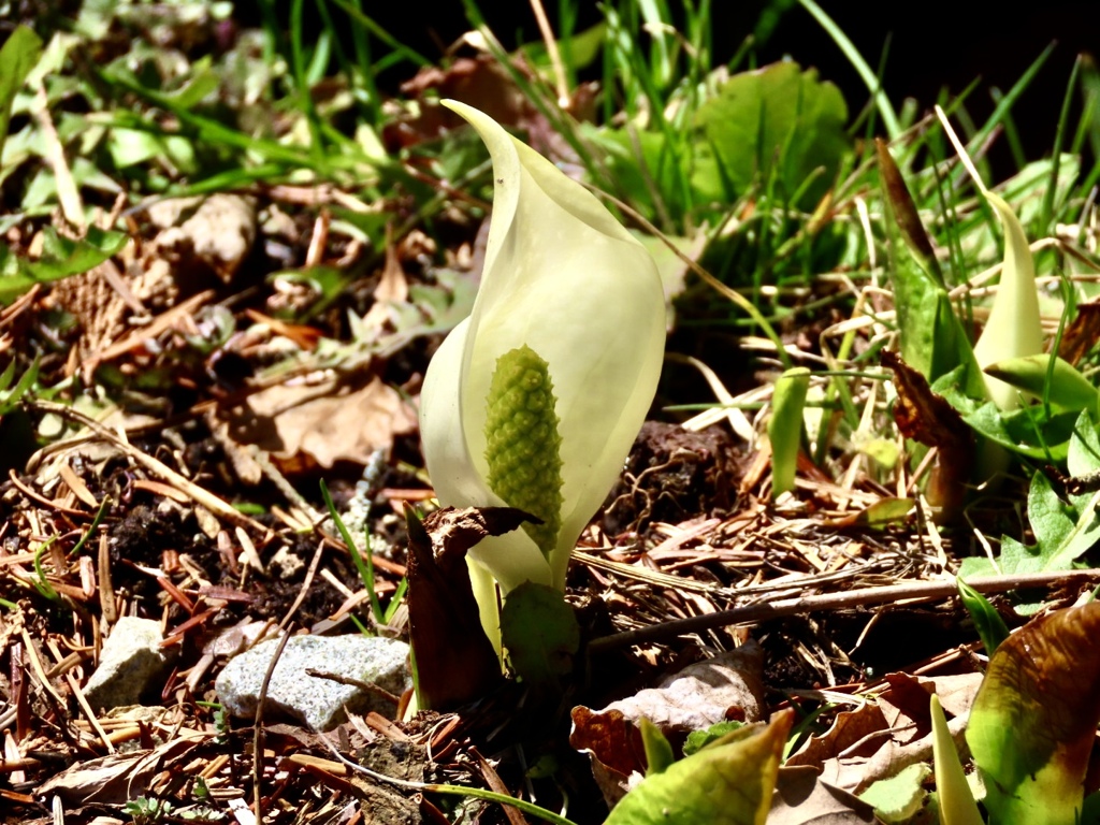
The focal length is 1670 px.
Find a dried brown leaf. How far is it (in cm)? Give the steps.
Location: (323, 420)
Edges: (231, 422), (414, 418)
Span in the image = sqrt((414 - 231)**2 + (422 - 418)**2) = 183 px
True span ~ 5.6 cm
Depth = focal length * true span / span in the image = 1670 * 5.6 / 183 = 51.1 cm
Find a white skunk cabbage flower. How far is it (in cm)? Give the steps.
Location: (544, 365)
Edges: (491, 634), (561, 172)
Span in the image = sqrt((561 - 491)**2 + (634 - 172)**2) = 467 px
True span ~ 10.1 cm
Depth = focal length * true span / span in the image = 1670 * 10.1 / 467 = 36.1 cm
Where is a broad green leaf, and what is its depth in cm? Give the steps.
Location: (770, 132)
Edges: (695, 157), (847, 107)
Span in the image = sqrt((847 - 695)**2 + (157 - 107)**2) = 160 px
True span ~ 5.5 cm
Depth = focal length * true span / span in the image = 1670 * 5.5 / 160 = 57.4 cm
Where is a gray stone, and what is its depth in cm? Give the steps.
Location: (316, 689)
Edges: (215, 689), (406, 669)
Span in the image = sqrt((406 - 215)**2 + (689 - 669)**2) = 192 px
True span ~ 4.5 cm
Depth = focal length * true span / span in the image = 1670 * 4.5 / 192 = 39.1 cm
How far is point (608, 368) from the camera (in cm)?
36.4
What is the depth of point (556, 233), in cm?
35.8
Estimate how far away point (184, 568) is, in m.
0.448
